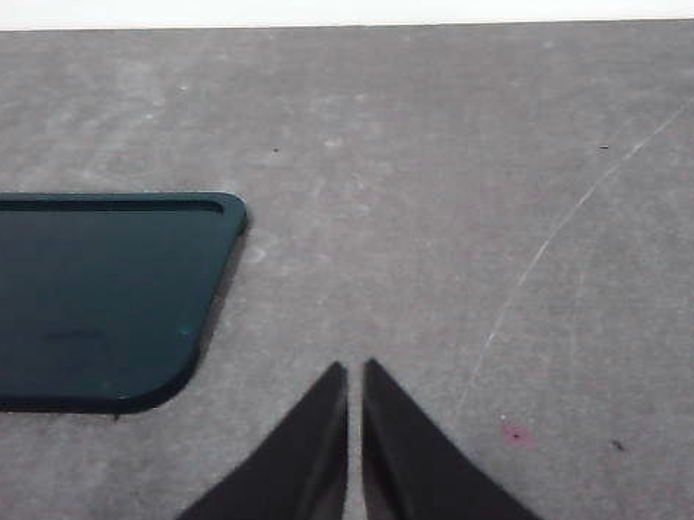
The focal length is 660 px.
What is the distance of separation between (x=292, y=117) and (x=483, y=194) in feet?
0.576

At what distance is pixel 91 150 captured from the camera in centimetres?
46.6

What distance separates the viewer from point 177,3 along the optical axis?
2.211 feet

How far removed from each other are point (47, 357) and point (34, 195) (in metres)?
0.153

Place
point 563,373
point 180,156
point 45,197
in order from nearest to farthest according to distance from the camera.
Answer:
point 563,373 < point 45,197 < point 180,156

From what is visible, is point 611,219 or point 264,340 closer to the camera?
point 264,340

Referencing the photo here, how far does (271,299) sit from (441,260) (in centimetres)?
9.2

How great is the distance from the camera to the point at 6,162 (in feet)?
1.493

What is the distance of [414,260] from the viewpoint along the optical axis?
1.143 ft

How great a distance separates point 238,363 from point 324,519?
0.204 meters

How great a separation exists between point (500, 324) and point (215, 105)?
12.65 inches

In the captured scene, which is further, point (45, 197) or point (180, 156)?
point (180, 156)

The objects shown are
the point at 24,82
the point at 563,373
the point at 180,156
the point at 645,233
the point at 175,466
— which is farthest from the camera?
the point at 24,82

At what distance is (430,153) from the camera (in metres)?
0.446

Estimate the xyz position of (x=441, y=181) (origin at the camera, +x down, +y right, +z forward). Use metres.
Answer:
(-0.050, 0.060, 0.416)

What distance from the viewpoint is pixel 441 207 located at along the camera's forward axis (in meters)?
0.390

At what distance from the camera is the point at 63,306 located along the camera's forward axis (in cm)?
32.4

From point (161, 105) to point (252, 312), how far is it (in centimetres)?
27.8

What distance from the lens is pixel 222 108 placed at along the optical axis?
0.519 metres

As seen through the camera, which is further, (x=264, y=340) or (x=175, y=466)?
(x=264, y=340)

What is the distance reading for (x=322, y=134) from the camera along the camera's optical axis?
0.475 metres

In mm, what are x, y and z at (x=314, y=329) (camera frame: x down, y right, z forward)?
(33, -15, 308)

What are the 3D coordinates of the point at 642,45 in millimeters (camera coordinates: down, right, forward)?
(-200, 275, 604)
